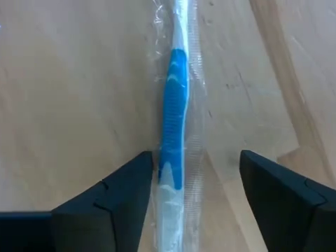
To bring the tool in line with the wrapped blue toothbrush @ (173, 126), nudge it left.
